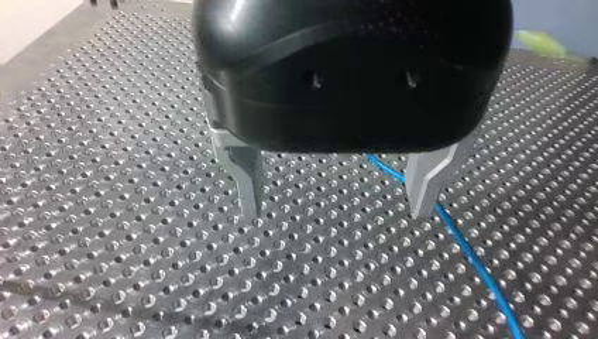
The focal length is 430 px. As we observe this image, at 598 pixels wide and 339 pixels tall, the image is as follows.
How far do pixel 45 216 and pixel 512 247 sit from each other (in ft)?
1.24

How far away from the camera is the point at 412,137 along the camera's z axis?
0.299 ft

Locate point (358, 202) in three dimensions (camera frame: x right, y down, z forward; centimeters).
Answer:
(5.0, 2.1, 37.9)

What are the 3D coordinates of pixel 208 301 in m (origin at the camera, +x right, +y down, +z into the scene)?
(-0.064, 0.082, 0.289)

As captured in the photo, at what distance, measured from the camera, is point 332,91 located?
81 mm

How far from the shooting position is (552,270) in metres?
0.34

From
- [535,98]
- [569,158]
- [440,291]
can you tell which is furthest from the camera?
[535,98]

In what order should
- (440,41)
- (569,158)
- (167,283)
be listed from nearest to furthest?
(440,41) → (167,283) → (569,158)

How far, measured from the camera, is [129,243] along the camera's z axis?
319 mm

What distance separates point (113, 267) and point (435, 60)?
286 mm

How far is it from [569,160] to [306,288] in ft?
1.13

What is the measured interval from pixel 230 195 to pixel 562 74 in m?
0.55

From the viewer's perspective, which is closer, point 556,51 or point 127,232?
point 127,232

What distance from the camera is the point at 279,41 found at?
74mm

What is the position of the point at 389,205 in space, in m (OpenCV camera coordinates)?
(0.078, 0.024, 0.381)

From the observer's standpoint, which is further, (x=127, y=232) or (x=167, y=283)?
(x=127, y=232)

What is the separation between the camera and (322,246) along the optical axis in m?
0.34

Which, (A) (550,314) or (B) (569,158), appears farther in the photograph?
(B) (569,158)

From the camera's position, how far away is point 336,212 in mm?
367

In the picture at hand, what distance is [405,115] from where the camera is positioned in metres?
0.09

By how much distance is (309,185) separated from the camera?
38.9cm

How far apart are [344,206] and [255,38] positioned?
1.008 feet

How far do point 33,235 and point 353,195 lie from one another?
0.836ft
